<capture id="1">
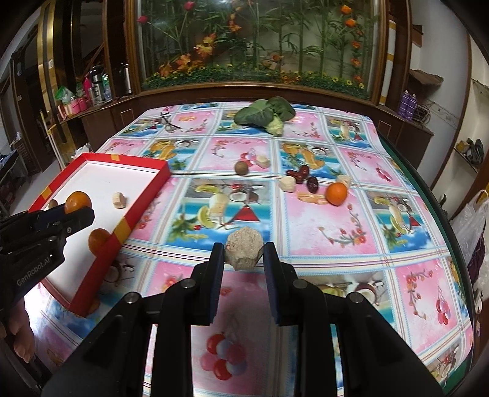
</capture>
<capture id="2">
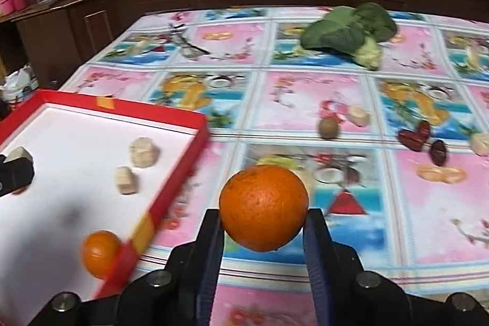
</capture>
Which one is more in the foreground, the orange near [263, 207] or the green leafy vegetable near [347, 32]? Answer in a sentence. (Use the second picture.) Checking the orange near [263, 207] against the green leafy vegetable near [347, 32], the one with less depth is the orange.
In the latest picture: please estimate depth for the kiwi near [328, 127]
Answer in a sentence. The depth of the kiwi near [328, 127] is 293 millimeters.
